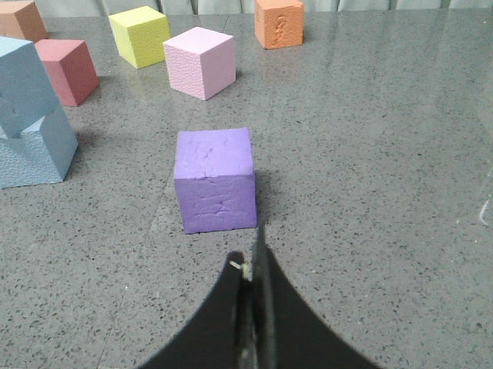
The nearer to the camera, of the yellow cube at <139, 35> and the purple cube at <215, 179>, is the purple cube.
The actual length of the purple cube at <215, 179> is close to 0.081 m.
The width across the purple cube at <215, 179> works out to 0.057 m.
